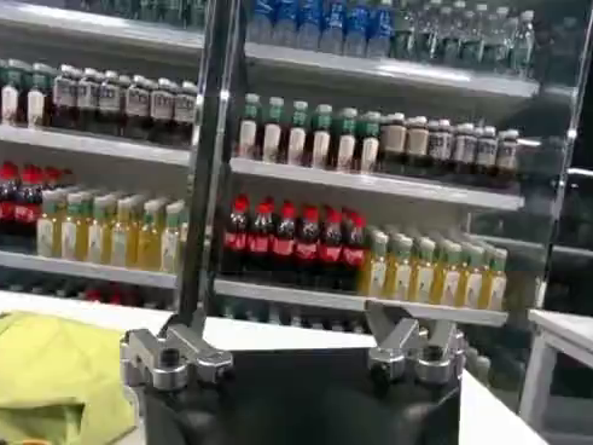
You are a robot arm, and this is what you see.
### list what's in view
Shelves of bottled drinks, a yellow-green cloth, white surfaces and the gripper's two metal-jointed fingers.

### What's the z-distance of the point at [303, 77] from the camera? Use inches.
53.8

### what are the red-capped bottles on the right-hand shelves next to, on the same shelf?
the bottles of yellow drink

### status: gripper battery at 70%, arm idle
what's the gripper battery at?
70%

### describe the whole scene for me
The camera looks past a gripper at tilted shelves stocked with rows of bottled drinks, including dark, red-labelled, yellow and blue ones. A yellow-green cloth lies on a white surface at the lower left. Part of a white table or stand shows at the right edge.

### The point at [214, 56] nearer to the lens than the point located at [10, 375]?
nope

